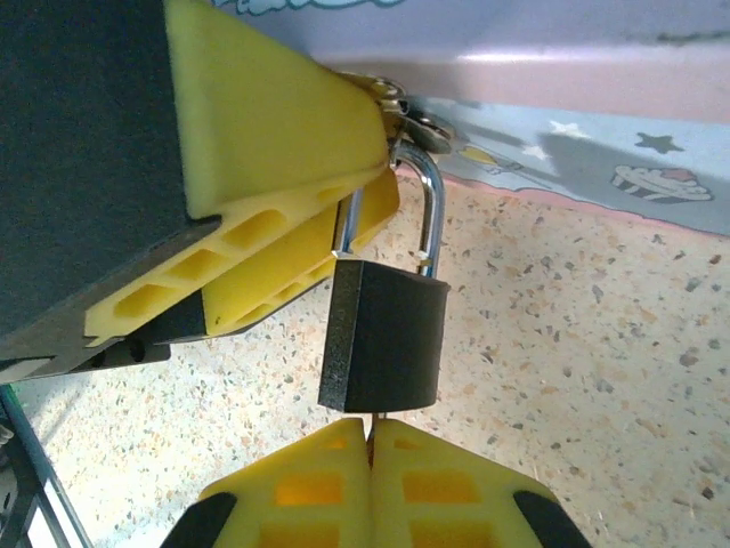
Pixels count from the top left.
From the wrist cam's viewpoint, getting the tool on the padlock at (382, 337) means going up.
The in-plane displacement between the gripper axis and the key amounts to 1 mm left and 10 mm up.
The padlock sits 86 mm from the camera.
